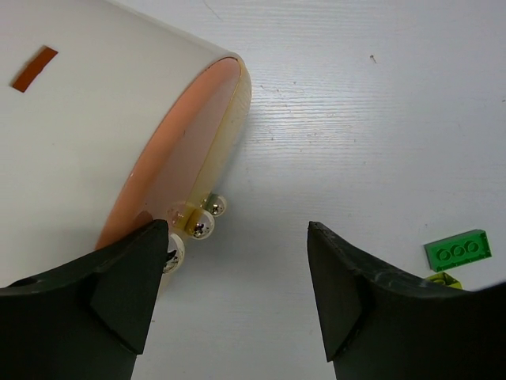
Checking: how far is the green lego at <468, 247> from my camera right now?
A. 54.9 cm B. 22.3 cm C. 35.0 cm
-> C
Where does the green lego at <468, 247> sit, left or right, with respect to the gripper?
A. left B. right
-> B
